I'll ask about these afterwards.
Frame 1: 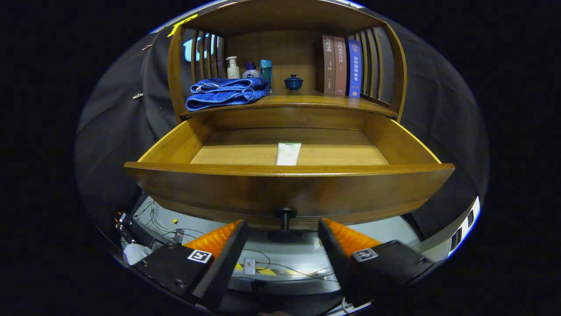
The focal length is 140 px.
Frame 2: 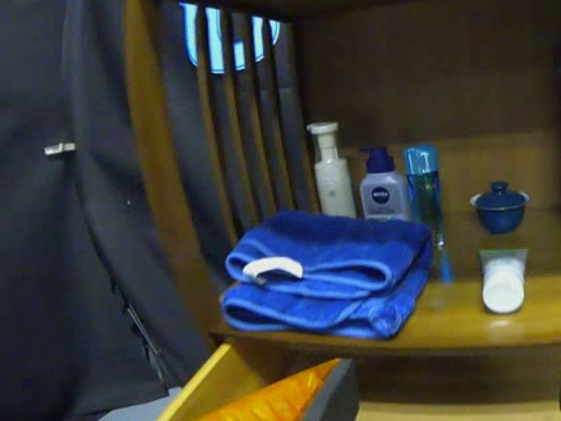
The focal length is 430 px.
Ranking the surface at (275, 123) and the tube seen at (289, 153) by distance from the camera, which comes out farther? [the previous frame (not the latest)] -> The surface at (275, 123).
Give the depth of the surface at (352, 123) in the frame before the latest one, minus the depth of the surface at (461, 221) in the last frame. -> -164 mm.
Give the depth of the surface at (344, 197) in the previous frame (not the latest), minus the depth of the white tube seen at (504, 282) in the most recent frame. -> -176 mm.
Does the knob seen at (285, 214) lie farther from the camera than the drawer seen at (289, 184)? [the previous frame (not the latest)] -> Yes.
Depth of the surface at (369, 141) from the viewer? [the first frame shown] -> Approx. 357 mm.
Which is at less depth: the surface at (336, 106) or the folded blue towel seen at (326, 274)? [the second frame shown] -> The folded blue towel seen at (326, 274).
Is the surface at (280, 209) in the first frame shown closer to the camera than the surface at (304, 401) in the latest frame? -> No.
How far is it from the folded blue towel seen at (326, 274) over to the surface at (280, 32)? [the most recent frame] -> Approx. 458 mm.
